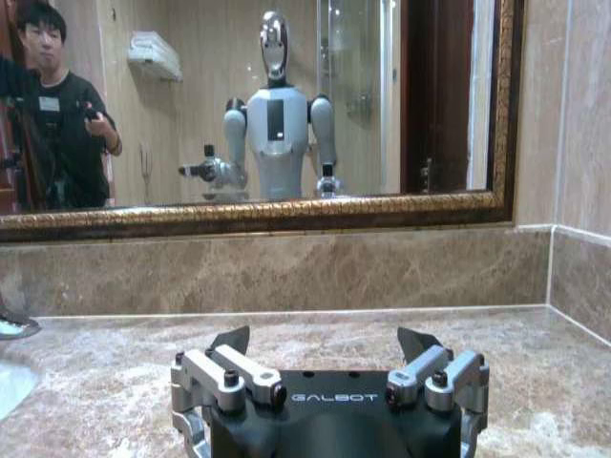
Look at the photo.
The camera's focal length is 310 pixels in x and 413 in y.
Operator: Tell me which of the point at (264, 141) and the point at (134, 213) sits nearer to the lens. Tell me briefly.
Robot: The point at (134, 213) is closer.
Operator: What's the depth to the point at (158, 260)? (Unit: inches) Tell me briefly.
Robot: I'd estimate 26.0 inches.
Operator: The point at (88, 391) is how far from the camera? (Unit: inches) Tell me briefly.
Robot: Somewhere near 17.7 inches.
Operator: Please compute the straight-line distance between the point at (134, 213) and the point at (460, 253). (Unit: inches) Tell me briefly.
Robot: I'd say 26.0 inches.
Operator: Guess how far the point at (460, 253) is from the lens. (Unit: inches) Tell me briefly.
Robot: Roughly 24.2 inches.
Operator: If you stretched a string from the point at (158, 260) straight to the point at (239, 208), how long would it be? (Unit: inches) Tell me briefly.
Robot: 8.0 inches
Operator: Tell me if the point at (239, 208) is farther away than the point at (558, 433). True or false?
Robot: true
